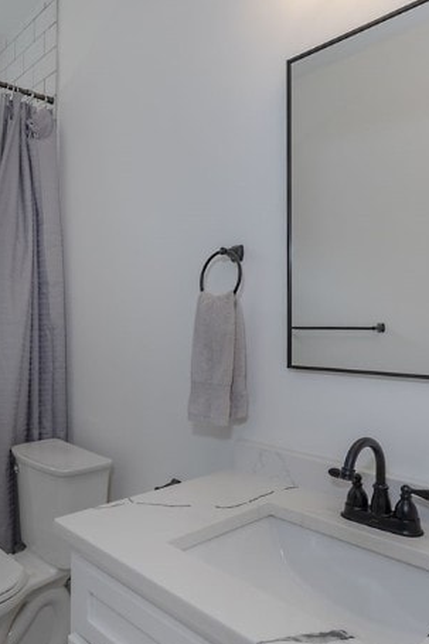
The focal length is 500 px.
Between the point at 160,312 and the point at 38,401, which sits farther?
the point at 38,401

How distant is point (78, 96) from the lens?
6.62 ft

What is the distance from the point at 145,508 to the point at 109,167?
1.30 meters

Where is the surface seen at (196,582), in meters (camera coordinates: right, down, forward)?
(-0.03, 0.38, 0.73)

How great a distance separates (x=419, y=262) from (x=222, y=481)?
661mm

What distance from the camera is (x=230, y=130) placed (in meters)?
1.40

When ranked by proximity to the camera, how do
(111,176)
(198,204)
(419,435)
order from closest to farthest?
(419,435) < (198,204) < (111,176)

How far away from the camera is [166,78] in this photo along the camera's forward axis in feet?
5.24

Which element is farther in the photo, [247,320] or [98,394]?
[98,394]

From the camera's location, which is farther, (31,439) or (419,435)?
(31,439)

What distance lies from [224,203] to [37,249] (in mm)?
981

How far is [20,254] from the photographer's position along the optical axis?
195cm

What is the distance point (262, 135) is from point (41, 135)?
3.81 ft

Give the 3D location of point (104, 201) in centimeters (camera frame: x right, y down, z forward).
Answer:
(-42, -46, 186)

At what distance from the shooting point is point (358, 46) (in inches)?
44.1

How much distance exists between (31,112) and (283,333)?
1524mm

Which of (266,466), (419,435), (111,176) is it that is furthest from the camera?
(111,176)

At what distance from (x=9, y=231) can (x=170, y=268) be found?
0.79m

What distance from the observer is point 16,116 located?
6.46 feet

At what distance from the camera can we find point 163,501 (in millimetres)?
1045

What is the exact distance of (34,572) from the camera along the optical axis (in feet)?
5.46

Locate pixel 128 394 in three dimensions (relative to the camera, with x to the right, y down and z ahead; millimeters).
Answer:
(-305, 251, 1726)

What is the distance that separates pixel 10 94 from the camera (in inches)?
78.6
